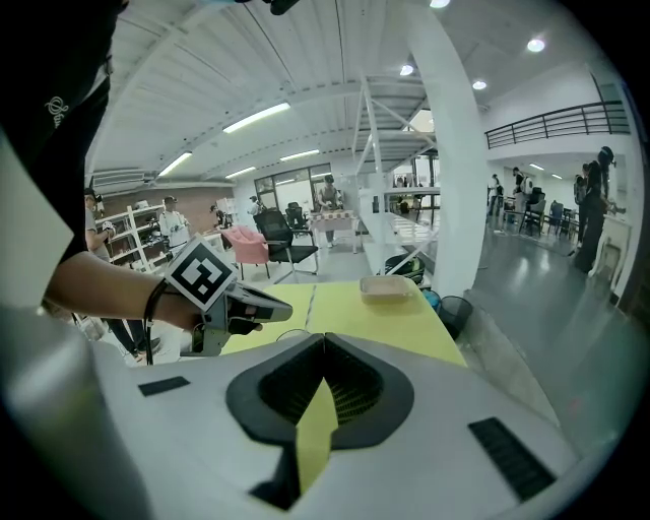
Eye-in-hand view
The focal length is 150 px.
distance camera to the spot at (432, 178)	5.05 meters.
depth excess of the spot at (377, 263) over the spot at (235, 331)	1.67 meters.
the spot at (403, 221) z distance from camera	1.80 meters.
the spot at (417, 234) observed depth	1.23 meters.
range to the spot at (406, 200)	5.29 meters.
est. distance the spot at (235, 331) to the spot at (406, 200)	6.55 meters.
viewer distance to the spot at (246, 169)	4.28 meters.
Euclidean distance the spot at (417, 234) to the spot at (377, 263)	0.73 meters.
